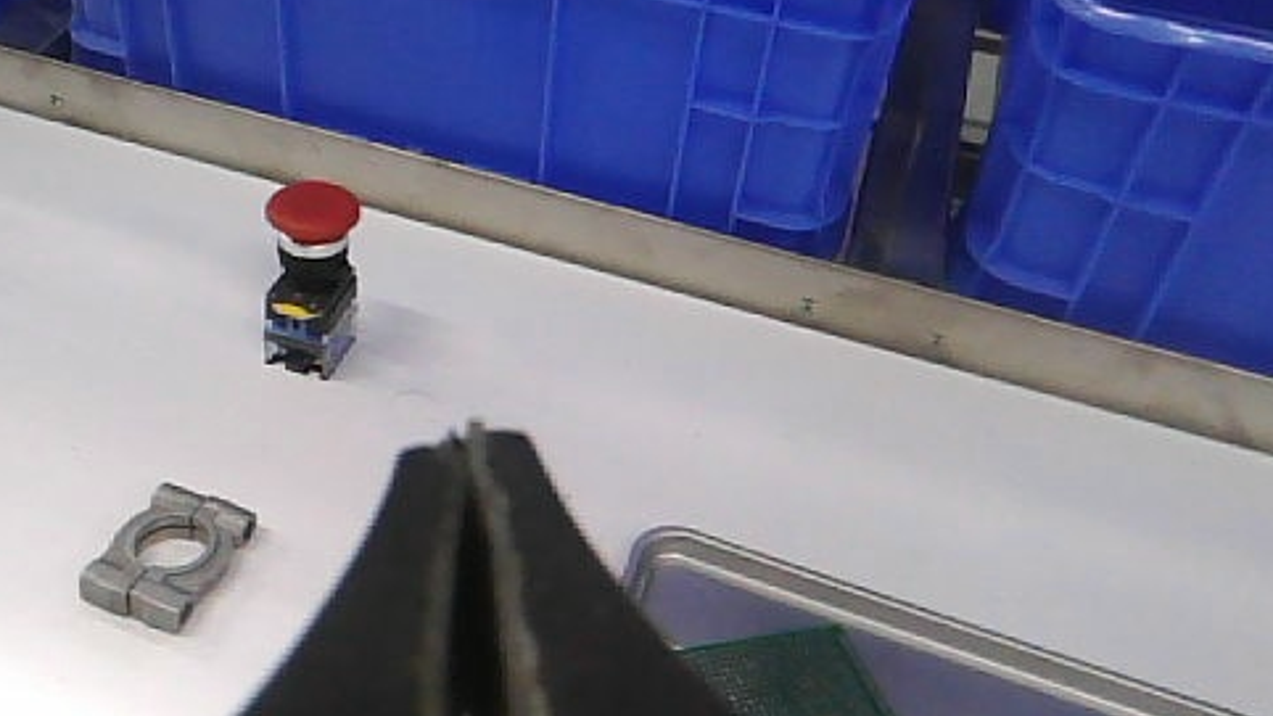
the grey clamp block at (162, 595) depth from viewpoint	42.2 centimeters
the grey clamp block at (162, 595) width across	5.0 centimeters
